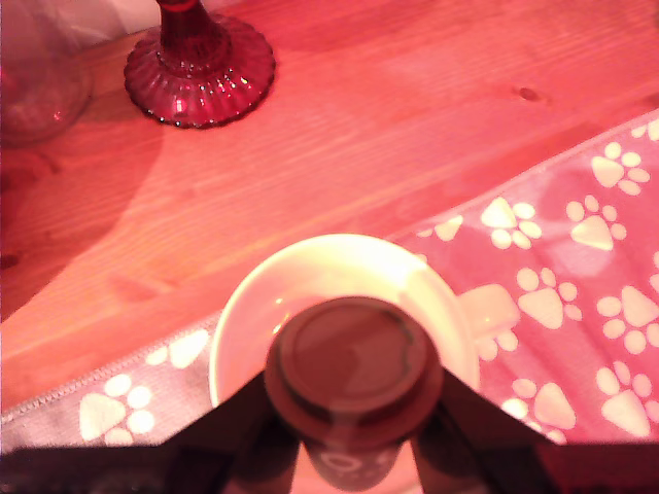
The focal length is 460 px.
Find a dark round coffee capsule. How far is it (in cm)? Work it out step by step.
Position in the image: (352, 372)
Endpoints: (307, 309), (401, 443)
Span in pixels = sqrt((401 - 307)**2 + (443 - 309)**2) = 164 px
Physical span ~ 3.2 cm
Depth = focal length * physical span / span in pixels = 460 * 3.2 / 164 = 9.0 cm
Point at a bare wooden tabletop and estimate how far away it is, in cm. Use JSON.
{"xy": [360, 135], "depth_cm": 27.4}
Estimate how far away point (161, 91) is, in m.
0.272
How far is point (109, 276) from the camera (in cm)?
23.6
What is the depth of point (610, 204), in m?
0.252
